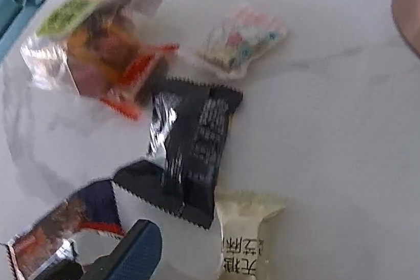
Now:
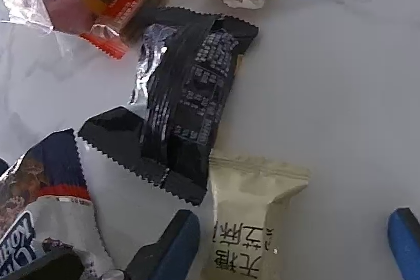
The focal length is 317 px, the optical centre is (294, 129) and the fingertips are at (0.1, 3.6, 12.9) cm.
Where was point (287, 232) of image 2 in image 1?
[275, 243]
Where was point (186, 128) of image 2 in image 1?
[196, 173]
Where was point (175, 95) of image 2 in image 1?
[186, 149]
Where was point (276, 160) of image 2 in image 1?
[262, 192]
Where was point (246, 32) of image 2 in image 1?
[234, 97]
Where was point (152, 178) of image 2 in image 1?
[172, 210]
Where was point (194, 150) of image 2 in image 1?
[202, 188]
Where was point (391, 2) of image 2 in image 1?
[347, 62]
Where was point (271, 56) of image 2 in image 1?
[254, 114]
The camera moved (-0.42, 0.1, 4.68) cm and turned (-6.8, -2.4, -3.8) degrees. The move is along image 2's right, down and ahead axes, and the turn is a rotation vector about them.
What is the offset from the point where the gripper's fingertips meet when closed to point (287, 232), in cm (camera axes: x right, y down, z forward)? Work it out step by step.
Same point in image 1: (275, 243)
Lens distortion: too large to triangulate
Depth by eye: about 11.9 cm
Right of the camera = (x - centre x) * depth / focal length = (287 - 294) * 11.9 / 317 = -0.3 cm
Down from the camera = (y - centre y) * depth / focal length = (232 - 129) * 11.9 / 317 = 3.9 cm
From the fingertips = (right, down, depth) - fingertips = (-0.3, 3.9, 11.9) - (0.1, 3.6, 12.9) = (-0.4, 0.3, -1.0) cm
Would closing now pinch that exact spot? yes
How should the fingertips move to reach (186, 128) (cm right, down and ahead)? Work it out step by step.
Same point in image 1: (196, 173)
Lens distortion: small
Corrected for the turn = (196, 173) rotated by (6.8, 2.4, 3.8) degrees = (210, 129)
Shift in x = 210 - 186 = 24 px
Pixels from centre = 210 - 294 = -84 px
Depth = (focal length * move right - pixels from centre * move ahead) / shift = (317 * (-0.42) - (-84) * 4.68) / 24 = (-133.14 - (-393.12)) / 24 = 259.98 / 24 = 10.8 cm
Right of the camera = (x - centre x) * depth / focal length = (186 - 294) * 10.8 / 317 = -3.7 cm
Down from the camera = (y - centre y) * depth / focal length = (128 - 129) * 10.8 / 317 = 0.0 cm
From the fingertips = (right, down, depth) - fingertips = (-3.7, 0.0, 10.8) - (0.1, 3.6, 12.9) = (-3.8, -3.6, -2.1) cm
Would closing now pinch that exact spot? no
